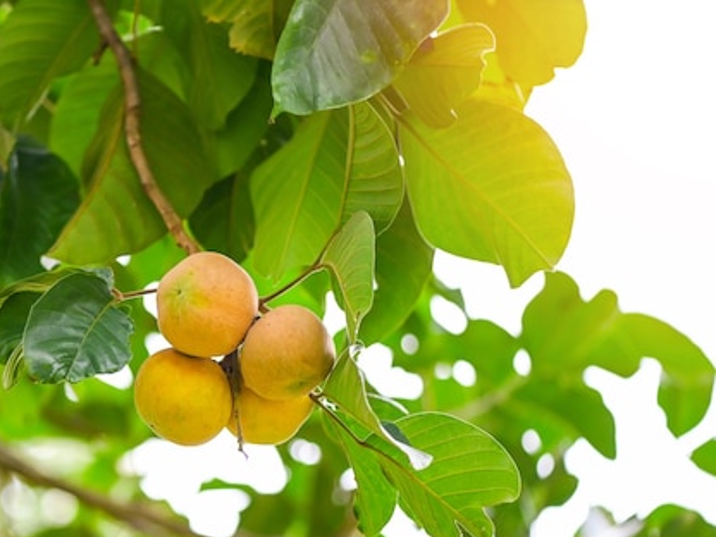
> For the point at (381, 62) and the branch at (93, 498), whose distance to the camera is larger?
The branch at (93, 498)
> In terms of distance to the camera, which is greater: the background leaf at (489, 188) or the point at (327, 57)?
The background leaf at (489, 188)
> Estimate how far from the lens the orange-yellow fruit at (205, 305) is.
111.7 cm
